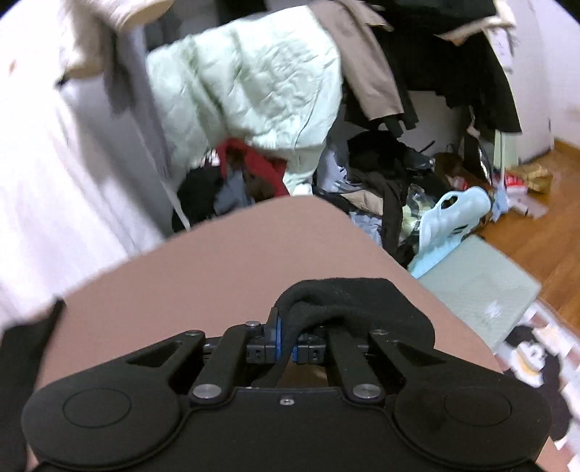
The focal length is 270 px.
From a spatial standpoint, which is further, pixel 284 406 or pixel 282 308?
pixel 282 308

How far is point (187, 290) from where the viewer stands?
306mm

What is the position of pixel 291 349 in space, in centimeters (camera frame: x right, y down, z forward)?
(0.3, 3.7, 9.7)

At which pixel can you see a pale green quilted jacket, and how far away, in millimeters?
(254, 91), 616 millimeters

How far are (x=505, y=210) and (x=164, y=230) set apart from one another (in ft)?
6.152

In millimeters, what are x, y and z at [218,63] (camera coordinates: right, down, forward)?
(-165, -469, 546)

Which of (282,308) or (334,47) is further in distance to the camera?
(334,47)

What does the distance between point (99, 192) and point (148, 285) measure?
421 mm

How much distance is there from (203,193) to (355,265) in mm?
565

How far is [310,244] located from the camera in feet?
1.014

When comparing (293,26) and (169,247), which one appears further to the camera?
(293,26)

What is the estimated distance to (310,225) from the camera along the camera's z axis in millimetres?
341

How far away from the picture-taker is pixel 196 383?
0.059 m

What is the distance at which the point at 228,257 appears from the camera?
1.101 feet

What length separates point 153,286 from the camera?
1.097 ft

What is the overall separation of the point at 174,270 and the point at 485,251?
1171 millimetres

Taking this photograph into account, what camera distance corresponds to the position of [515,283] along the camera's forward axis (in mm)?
762

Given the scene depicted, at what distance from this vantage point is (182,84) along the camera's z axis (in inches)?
21.59
